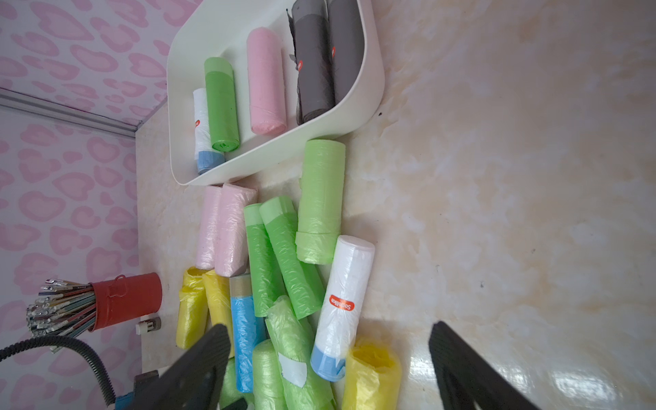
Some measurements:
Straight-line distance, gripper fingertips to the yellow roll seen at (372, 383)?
Around 0.172 m, I'd say.
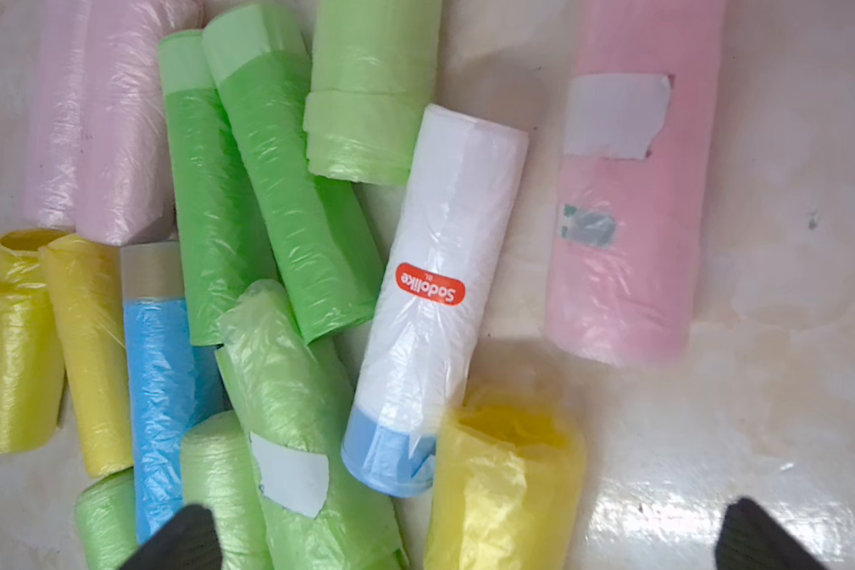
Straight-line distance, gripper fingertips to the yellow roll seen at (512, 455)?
Around 0.111 m, I'd say.
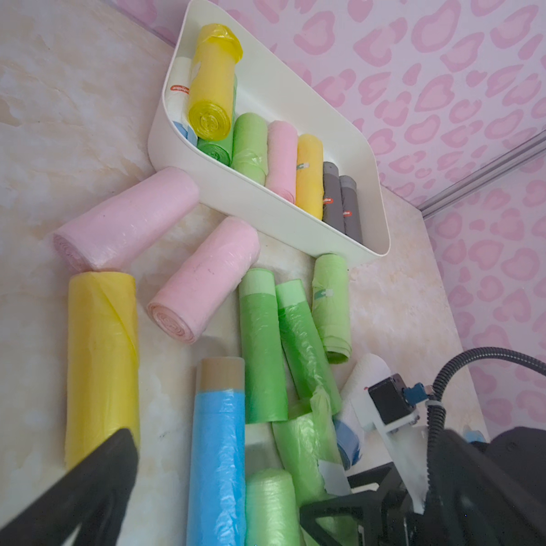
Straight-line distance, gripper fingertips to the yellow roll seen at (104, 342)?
Around 0.171 m, I'd say.
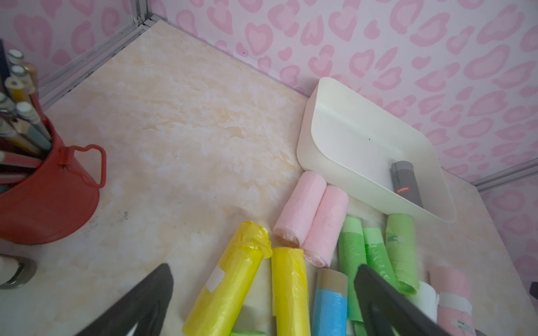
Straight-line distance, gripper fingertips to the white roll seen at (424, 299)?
Around 0.375 m, I'd say.
